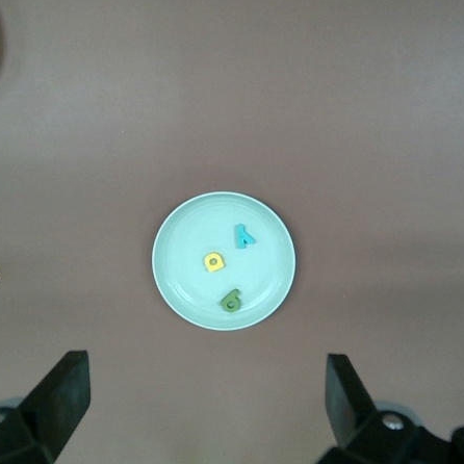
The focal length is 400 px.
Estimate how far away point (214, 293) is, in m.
0.585
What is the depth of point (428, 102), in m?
0.539
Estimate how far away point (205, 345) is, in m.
0.605
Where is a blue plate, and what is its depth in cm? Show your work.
Position in the image: (231, 225)
Opposite edges: (152, 261), (294, 261)
Apparent size = 294 - 152 = 142 px
True size ≈ 19.8 cm
Distance from the camera = focal length × true size / apparent size = 400 × 19.8 / 142 = 55.8 cm
